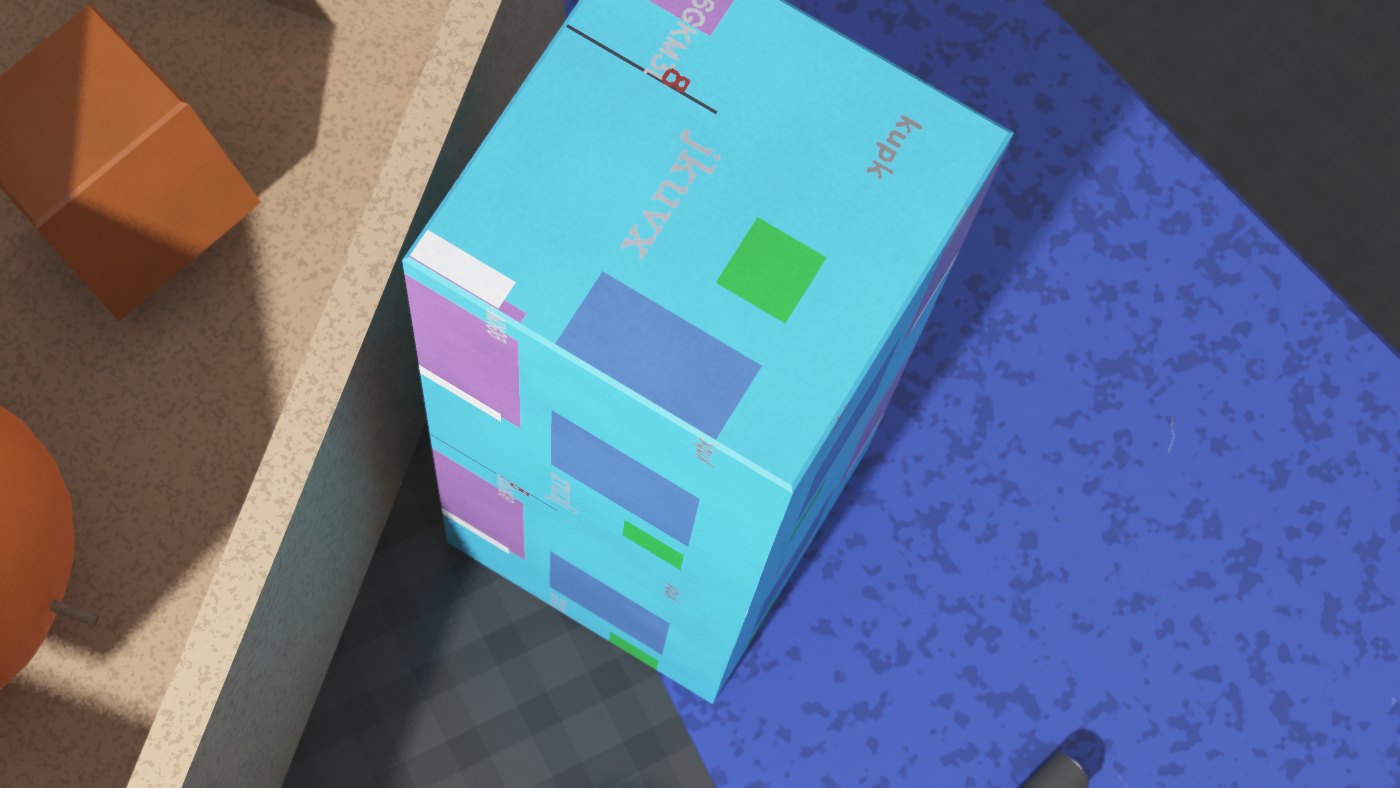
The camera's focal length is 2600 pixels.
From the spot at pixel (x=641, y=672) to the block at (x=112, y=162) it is 6.5 inches.
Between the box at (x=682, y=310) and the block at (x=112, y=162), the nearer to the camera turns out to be the box.
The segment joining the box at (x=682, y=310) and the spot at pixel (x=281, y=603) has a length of 5.2 inches.
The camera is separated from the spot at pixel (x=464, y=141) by 20.8 inches.
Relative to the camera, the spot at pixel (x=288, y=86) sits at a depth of 24.9 inches.
